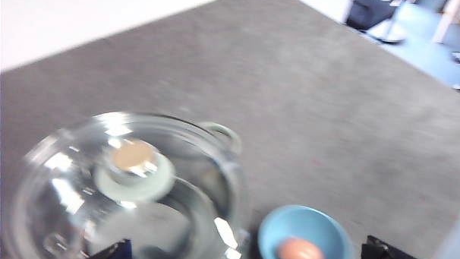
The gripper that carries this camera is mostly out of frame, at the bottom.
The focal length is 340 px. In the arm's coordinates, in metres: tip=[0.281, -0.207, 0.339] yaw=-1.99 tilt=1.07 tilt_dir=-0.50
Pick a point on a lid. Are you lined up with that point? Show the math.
Lid: pixel (69, 200)
Where the gripper would land if lowered vertically: below the image
Error right in the image ≈ -0.164 m
Error up in the image ≈ 0.156 m
Image right, in the arm's axes = (cos(yaw), sin(yaw)) = (cos(-1.99), sin(-1.99)) = (-0.407, -0.913)
Image up, in the arm's axes = (-sin(yaw), cos(yaw)) = (0.913, -0.407)
Move = error right * image right + error up * image up = -0.164 * (-0.407, -0.913) + 0.156 * (0.913, -0.407) = (0.209, 0.086) m
Target = tip + move = (0.281, -0.207) + (0.209, 0.086) = (0.490, -0.121) m
Distance to move = sqrt(0.209^2 + 0.086^2) = 0.226 m
Lined up (within 0.02 m)? 0.226 >= 0.02, so no
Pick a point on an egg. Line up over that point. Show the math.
Egg: pixel (299, 254)
Where the gripper would land if lowered vertically: below the image
Error right in the image ≈ 0.109 m
Error up in the image ≈ 0.165 m
Image right, in the arm's axes = (cos(yaw), sin(yaw)) = (cos(-1.99), sin(-1.99)) = (-0.407, -0.913)
Image up, in the arm's axes = (-sin(yaw), cos(yaw)) = (0.913, -0.407)
Move = error right * image right + error up * image up = 0.109 * (-0.407, -0.913) + 0.165 * (0.913, -0.407) = (0.106, -0.167) m
Target = tip + move = (0.281, -0.207) + (0.106, -0.167) = (0.387, -0.374) m
Distance to move = sqrt(0.106^2 + (-0.167)^2) = 0.198 m
Already lined up (within 0.02 m)? 0.198 >= 0.02, so no
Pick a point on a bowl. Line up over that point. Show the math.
Bowl: pixel (266, 240)
Where the gripper would land if lowered vertically: below the image
Error right in the image ≈ 0.064 m
Error up in the image ≈ 0.181 m
Image right, in the arm's axes = (cos(yaw), sin(yaw)) = (cos(-1.99), sin(-1.99)) = (-0.407, -0.913)
Image up, in the arm's axes = (-sin(yaw), cos(yaw)) = (0.913, -0.407)
Move = error right * image right + error up * image up = 0.064 * (-0.407, -0.913) + 0.181 * (0.913, -0.407) = (0.139, -0.132) m
Target = tip + move = (0.281, -0.207) + (0.139, -0.132) = (0.420, -0.339) m
Distance to move = sqrt(0.139^2 + (-0.132)^2) = 0.192 m
Already lined up (within 0.02 m)? 0.192 >= 0.02, so no
